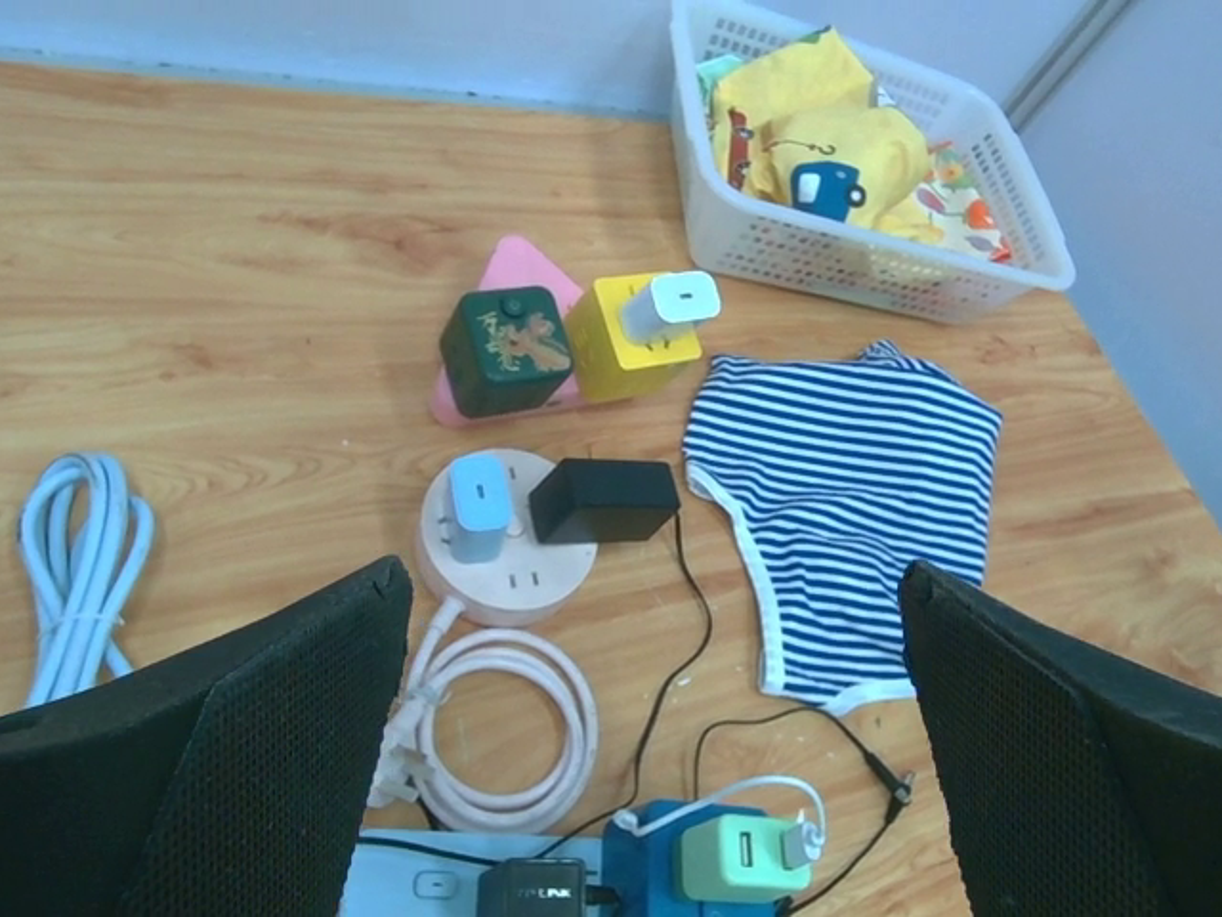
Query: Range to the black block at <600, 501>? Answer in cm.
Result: Maybe 43.3 cm.
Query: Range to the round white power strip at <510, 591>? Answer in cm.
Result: Around 44.3 cm.
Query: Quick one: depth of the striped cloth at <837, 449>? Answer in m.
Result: Its depth is about 0.595 m.
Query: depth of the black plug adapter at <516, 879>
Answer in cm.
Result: Estimated at 32.7 cm.
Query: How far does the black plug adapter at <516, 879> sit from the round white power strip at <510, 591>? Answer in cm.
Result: About 15.3 cm apart.
